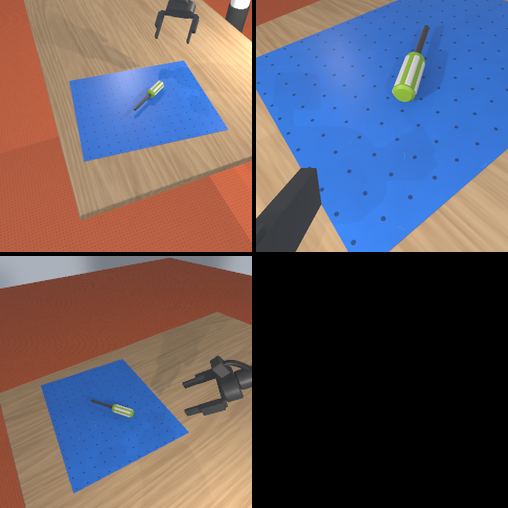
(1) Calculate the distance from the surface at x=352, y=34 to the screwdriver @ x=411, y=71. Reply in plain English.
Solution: I get 6.8 inches.
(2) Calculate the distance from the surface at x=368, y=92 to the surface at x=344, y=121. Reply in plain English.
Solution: I get 2.0 inches.
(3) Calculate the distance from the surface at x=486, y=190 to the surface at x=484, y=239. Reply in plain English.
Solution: I get 1.6 inches.
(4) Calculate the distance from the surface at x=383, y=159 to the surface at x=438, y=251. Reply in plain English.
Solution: I get 3.6 inches.
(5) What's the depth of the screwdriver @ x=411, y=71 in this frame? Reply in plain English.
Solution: Close to 10.4 inches.
